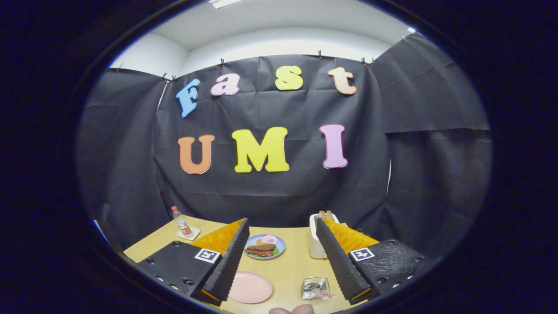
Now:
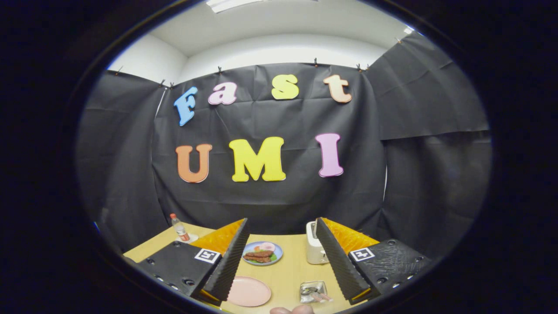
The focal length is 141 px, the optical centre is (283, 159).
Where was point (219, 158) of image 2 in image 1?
[221, 148]
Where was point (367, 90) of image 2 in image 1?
[372, 83]
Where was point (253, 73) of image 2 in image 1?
[256, 64]
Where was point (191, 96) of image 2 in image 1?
[193, 87]
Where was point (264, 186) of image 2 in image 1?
[267, 177]
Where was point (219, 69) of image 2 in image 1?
[222, 61]
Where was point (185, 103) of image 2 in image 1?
[187, 94]
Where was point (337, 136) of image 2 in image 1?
[342, 127]
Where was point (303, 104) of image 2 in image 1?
[307, 94]
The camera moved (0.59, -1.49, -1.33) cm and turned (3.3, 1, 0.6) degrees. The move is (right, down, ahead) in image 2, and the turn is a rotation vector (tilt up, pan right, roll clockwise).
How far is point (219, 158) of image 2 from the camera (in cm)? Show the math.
Same point in image 1: (221, 148)
Lens distortion: small
Corrected for the turn = (221, 148) rotated by (-3.3, -1, -0.6) degrees = (218, 157)
Parallax in x = 218 - 219 = -1 px, too small to triangulate
Depth: about 85.5 cm
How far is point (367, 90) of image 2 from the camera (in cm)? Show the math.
Same point in image 1: (372, 83)
Lens distortion: too large to triangulate
Depth: about 80.1 cm
